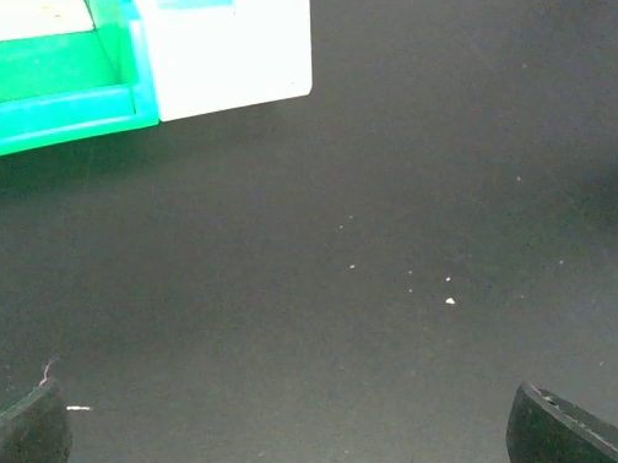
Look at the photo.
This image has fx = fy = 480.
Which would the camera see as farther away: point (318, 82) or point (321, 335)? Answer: point (318, 82)
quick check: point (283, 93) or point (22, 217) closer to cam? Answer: point (22, 217)
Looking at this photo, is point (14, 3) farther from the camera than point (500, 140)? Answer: no
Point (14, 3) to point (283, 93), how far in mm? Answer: 216 millimeters
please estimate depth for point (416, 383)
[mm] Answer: 326 millimeters
